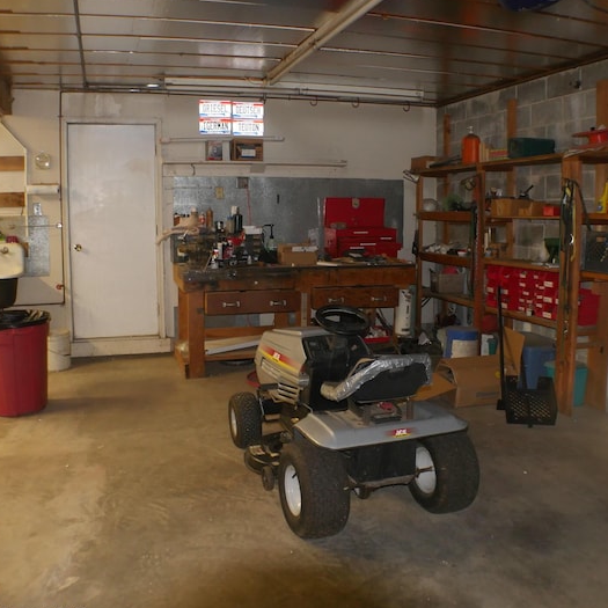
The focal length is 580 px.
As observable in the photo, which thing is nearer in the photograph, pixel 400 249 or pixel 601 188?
pixel 601 188

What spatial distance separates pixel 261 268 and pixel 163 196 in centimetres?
148

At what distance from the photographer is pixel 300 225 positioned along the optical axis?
6052mm

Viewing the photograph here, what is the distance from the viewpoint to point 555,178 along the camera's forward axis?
4.84 metres

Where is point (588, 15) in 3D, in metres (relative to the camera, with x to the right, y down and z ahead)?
(1.73, -1.76, 3.53)

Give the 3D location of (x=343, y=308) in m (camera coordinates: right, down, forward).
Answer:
(0.21, 0.02, 3.18)

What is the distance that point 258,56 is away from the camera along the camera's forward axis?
4433 millimetres

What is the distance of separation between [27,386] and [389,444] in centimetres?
268

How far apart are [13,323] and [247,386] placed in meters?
1.85

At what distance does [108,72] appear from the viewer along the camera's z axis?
16.0 feet

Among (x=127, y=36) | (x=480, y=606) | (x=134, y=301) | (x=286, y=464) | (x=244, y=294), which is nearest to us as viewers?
(x=480, y=606)

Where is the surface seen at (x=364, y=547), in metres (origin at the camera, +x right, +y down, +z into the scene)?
(0.26, 1.05, 2.57)

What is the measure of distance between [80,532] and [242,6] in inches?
116

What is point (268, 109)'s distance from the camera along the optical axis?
230 inches

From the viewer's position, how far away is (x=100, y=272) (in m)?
5.71

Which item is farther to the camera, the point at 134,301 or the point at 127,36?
the point at 134,301

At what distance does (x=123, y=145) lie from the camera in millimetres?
5620

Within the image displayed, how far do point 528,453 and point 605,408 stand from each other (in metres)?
1.22

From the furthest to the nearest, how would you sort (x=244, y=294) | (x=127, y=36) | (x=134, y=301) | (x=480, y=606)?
(x=134, y=301)
(x=244, y=294)
(x=127, y=36)
(x=480, y=606)

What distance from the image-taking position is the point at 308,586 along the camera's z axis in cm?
229

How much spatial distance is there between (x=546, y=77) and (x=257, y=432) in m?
3.83

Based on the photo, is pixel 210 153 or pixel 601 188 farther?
pixel 210 153

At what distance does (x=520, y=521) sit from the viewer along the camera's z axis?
9.17ft
